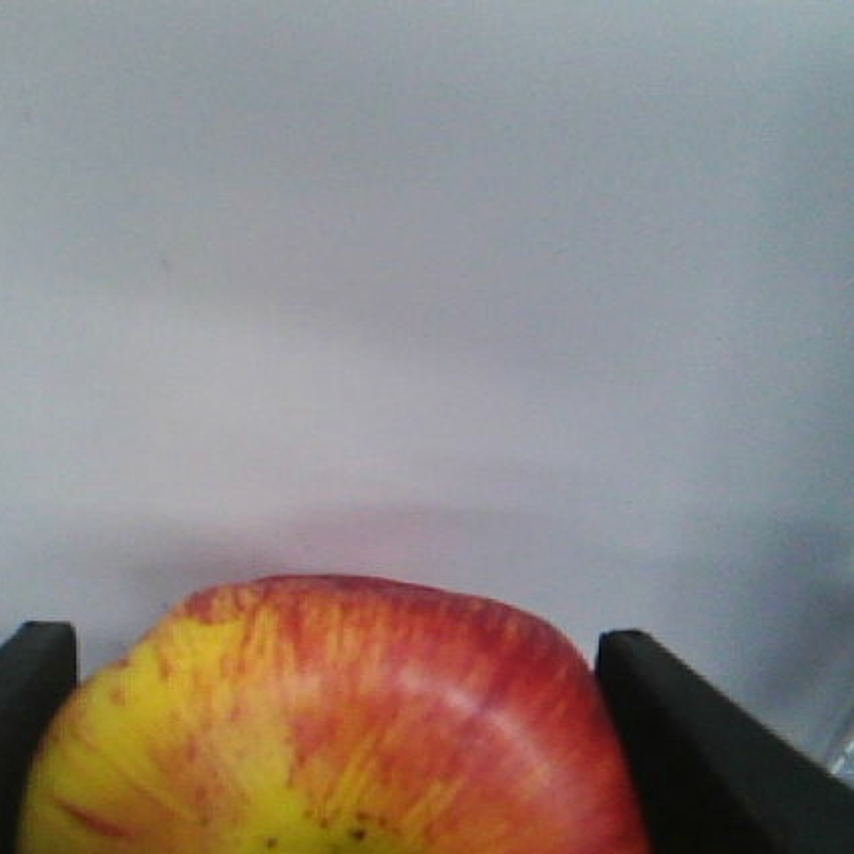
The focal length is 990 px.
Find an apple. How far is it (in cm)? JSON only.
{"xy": [328, 768], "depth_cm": 9.4}
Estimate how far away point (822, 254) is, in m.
0.13
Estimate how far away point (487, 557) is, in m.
0.15
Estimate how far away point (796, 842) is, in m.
0.08
